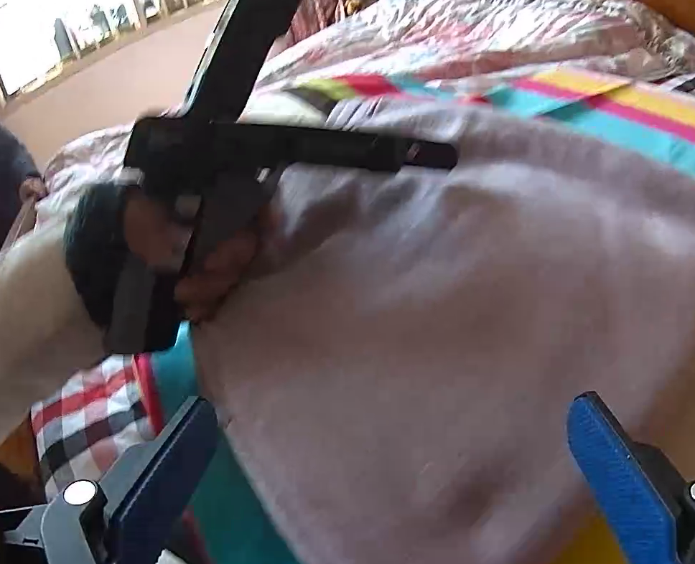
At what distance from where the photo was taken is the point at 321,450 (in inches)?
5.95

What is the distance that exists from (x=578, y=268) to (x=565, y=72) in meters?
0.464

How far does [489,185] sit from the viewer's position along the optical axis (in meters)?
0.237

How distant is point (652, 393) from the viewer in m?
0.126

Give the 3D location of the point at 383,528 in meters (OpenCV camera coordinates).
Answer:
(0.010, 0.077, 0.124)

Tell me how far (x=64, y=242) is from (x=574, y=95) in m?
0.499

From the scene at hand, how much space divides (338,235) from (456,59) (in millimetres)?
915

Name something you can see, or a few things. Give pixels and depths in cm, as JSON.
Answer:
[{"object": "pants", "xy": [462, 344], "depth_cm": 16.7}]

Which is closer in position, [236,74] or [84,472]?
[236,74]

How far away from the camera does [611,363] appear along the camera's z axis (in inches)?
5.49

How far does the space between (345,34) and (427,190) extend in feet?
5.165

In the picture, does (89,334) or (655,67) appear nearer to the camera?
(89,334)

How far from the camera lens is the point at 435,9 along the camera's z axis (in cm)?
145.6

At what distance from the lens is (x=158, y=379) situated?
267mm

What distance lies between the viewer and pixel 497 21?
1.272 m

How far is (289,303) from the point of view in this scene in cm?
21.8

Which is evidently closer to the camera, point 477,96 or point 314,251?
point 314,251

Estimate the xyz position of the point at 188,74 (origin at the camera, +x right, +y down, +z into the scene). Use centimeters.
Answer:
(-85.7, -107.6, 204.7)
